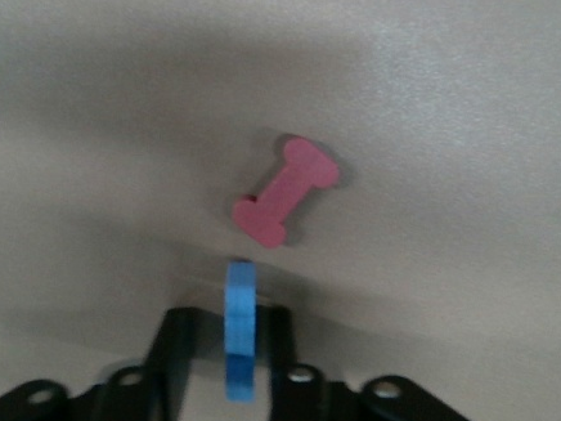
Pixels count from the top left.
### Give me the range from the camera to the blue letter. Give it in mm.
133mm

### If you measured the blue letter with a tape, what would you get along its longest side in mm?
38mm

